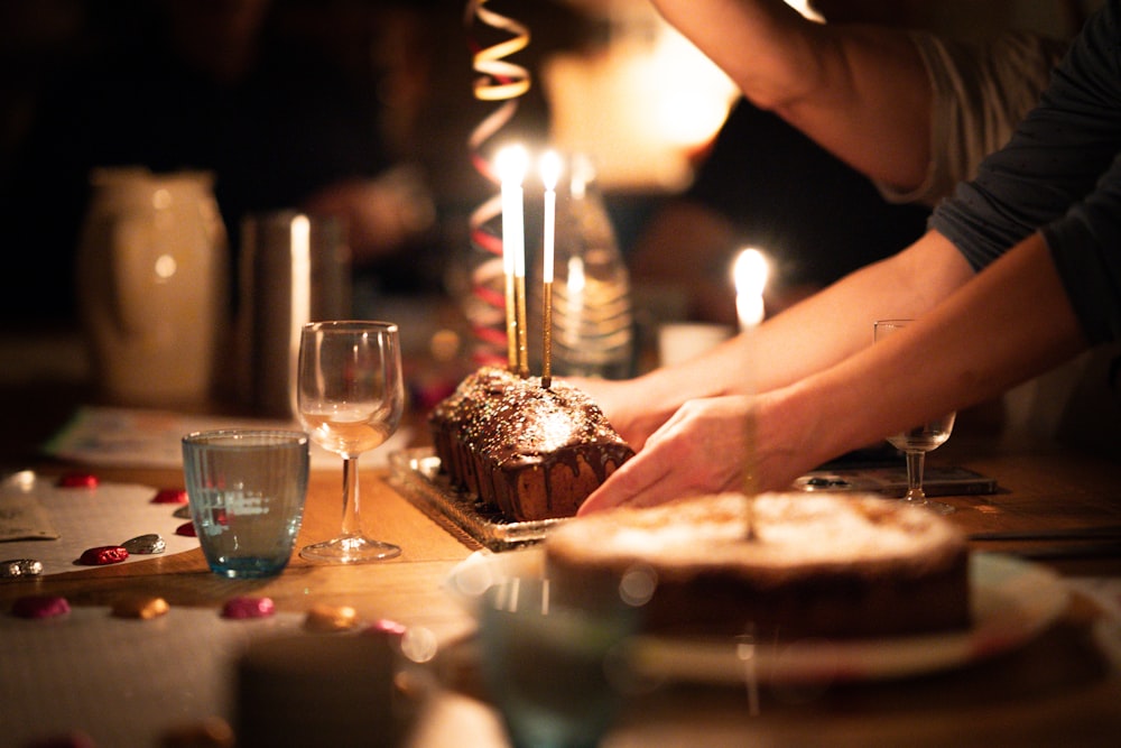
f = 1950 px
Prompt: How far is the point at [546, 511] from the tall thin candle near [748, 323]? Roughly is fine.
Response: 1 foot

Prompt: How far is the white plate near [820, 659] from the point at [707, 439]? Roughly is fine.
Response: 1 foot

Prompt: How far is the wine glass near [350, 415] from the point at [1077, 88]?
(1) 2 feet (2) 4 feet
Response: 1

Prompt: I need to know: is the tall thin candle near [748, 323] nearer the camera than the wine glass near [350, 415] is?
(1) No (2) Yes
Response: 2

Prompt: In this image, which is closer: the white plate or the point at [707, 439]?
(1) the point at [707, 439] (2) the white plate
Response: 2

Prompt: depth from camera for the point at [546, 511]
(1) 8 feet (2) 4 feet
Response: 2

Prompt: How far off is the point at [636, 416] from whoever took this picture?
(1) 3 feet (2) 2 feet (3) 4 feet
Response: 3

